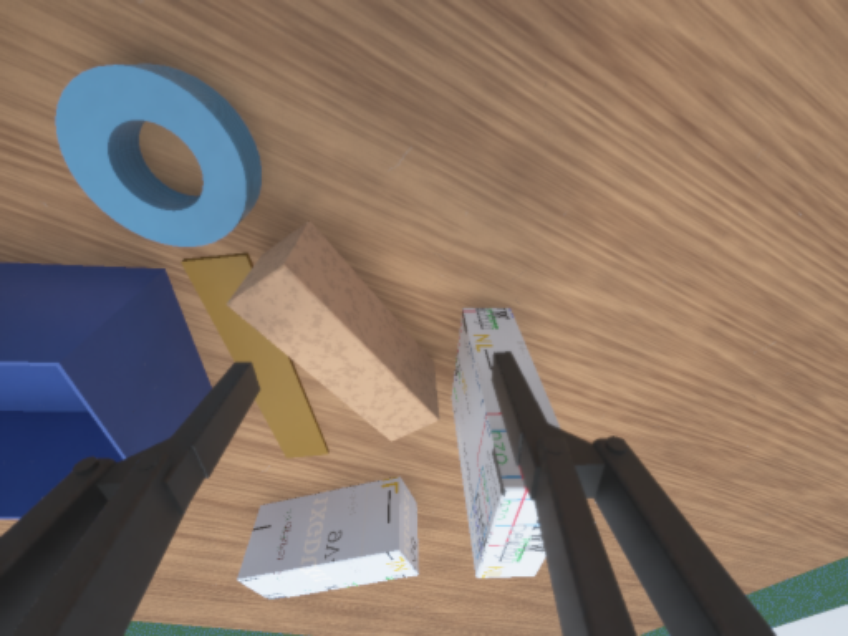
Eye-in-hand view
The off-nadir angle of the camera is 36 deg.
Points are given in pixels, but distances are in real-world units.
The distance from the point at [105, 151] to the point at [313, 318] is 3.7 inches.
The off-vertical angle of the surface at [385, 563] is 90 deg.
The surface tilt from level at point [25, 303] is 90 deg.
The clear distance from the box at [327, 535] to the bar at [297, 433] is 2.0 inches.
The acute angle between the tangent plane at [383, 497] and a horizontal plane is 90 deg.
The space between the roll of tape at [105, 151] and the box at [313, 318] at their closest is 0.7 inches.
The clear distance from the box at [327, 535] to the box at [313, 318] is 4.3 inches.
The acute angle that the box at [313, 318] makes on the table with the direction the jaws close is 59 deg.
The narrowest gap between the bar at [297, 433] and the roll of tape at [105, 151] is 0.5 inches.
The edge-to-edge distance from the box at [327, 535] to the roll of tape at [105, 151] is 8.9 inches.
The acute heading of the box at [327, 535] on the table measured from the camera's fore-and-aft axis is 77 deg.
